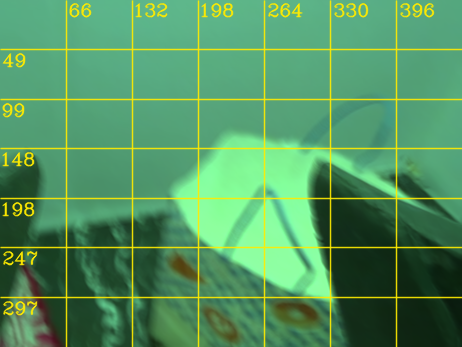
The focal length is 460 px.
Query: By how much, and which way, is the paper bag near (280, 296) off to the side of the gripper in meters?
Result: Right: 0.095 m.
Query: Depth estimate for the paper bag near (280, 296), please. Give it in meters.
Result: ~0.417 m.
